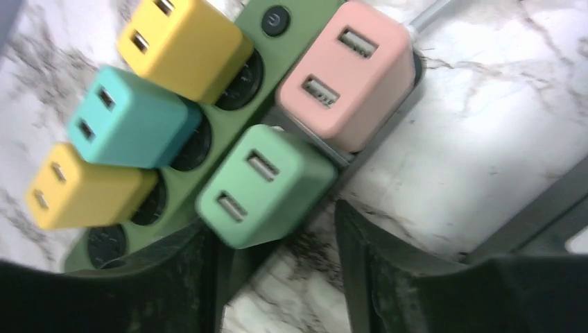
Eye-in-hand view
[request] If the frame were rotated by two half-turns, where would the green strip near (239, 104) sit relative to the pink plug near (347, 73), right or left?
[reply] left
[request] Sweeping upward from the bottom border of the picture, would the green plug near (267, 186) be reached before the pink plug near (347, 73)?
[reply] yes
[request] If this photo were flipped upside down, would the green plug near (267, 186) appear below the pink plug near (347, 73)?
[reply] no
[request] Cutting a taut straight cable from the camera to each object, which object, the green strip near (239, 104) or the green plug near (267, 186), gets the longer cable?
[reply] the green strip
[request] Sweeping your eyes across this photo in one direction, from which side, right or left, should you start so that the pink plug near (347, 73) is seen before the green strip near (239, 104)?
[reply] right
